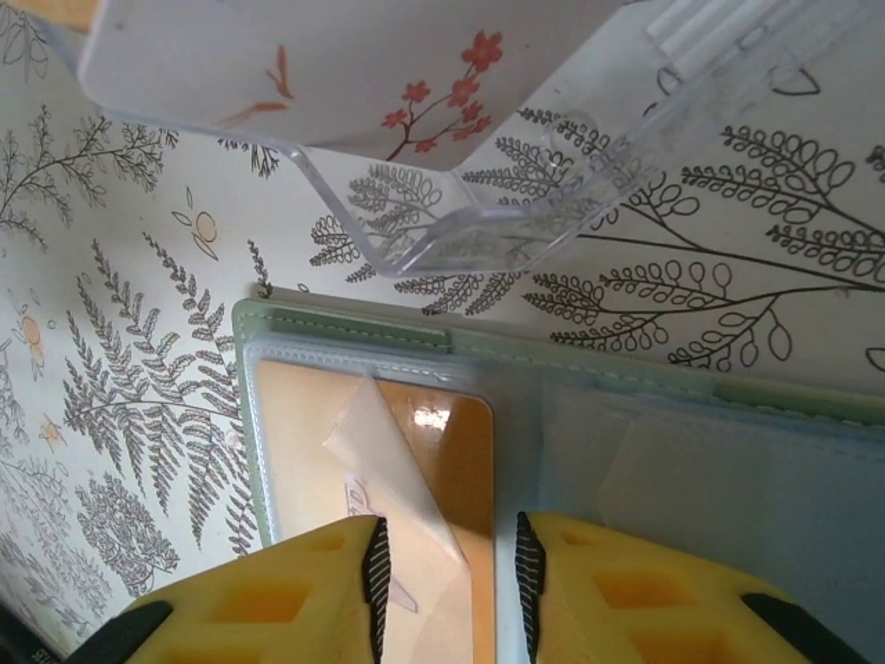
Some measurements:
1. remaining gripper advance to the pale grey-green card holder near (346, 332)?
30 millimeters
2. Would you say the pale grey-green card holder near (346, 332) is left or right of the gripper?
left
3. Which way is the tan credit card near (450, 443) from the hand, and how far along each of the hand's axes?
left by 0 millimeters, up by 14 millimeters and forward by 8 millimeters
4. Teleop check: in the wrist view, should I jog up or down to line up with the pale grey-green card holder near (346, 332), and how far?
up by 25 millimeters
